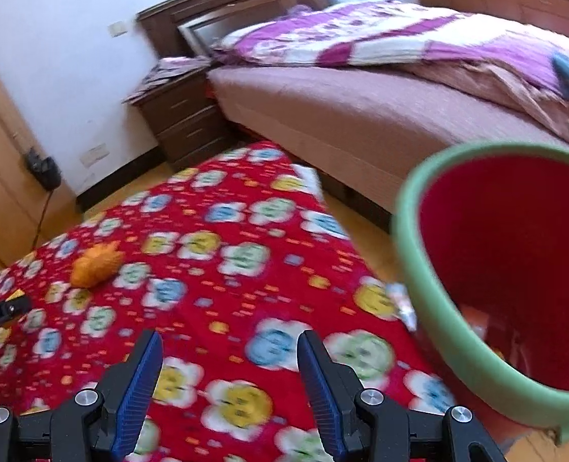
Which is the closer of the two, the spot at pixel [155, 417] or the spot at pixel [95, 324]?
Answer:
the spot at pixel [155, 417]
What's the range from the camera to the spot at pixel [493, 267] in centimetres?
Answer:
approximately 30.1 centimetres
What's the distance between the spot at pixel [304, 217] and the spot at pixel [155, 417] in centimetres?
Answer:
approximately 18.8 centimetres
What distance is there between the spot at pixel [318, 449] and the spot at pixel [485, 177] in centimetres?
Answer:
approximately 26.6 centimetres
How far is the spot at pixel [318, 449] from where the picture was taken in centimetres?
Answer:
approximately 12.8 centimetres
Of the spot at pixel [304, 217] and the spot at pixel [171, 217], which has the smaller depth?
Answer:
the spot at pixel [304, 217]
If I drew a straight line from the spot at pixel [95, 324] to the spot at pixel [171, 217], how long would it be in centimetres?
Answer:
approximately 14.1 centimetres
